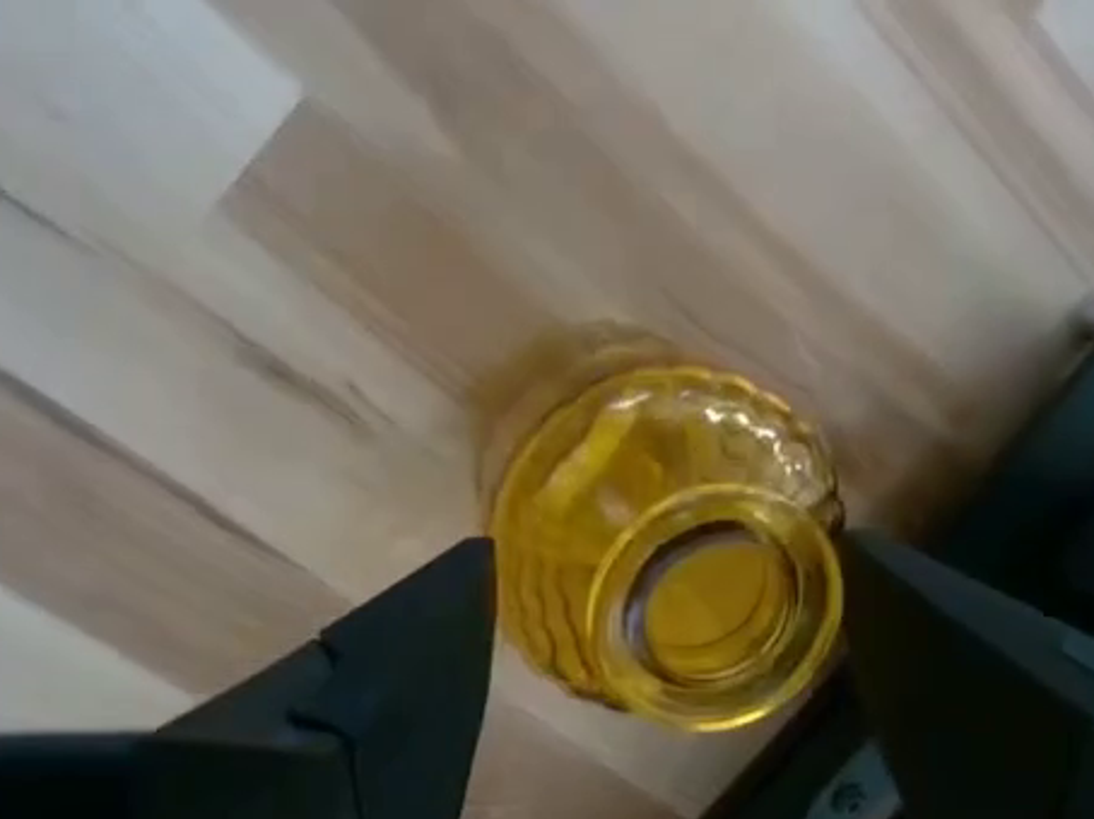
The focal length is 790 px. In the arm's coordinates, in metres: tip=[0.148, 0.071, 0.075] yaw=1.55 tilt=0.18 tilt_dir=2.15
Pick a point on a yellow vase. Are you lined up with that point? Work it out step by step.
Yellow vase: pixel (712, 564)
Where the gripper would land: (658, 549)
Offset right in the picture ~ 0.008 m
Offset up in the picture ~ -0.004 m
Picture right, in the arm's axes = (cos(yaw), sin(yaw)) = (cos(1.55), sin(1.55)) = (0.021, 1.000)
Picture up, in the arm's axes = (-sin(yaw), cos(yaw)) = (-1.000, 0.021)
Move = offset right * picture right + offset up * picture up = 0.008 * (0.021, 1.000) + (-0.004) * (-1.000, 0.021) = (0.004, 0.008) m
Target = tip + move = (0.148, 0.071) + (0.004, 0.008) = (0.152, 0.079) m
Length of the move = sqrt(0.004**2 + 0.008**2) = 0.009 m
Lined up (within 0.02 m)? 0.009 < 0.02, so yes
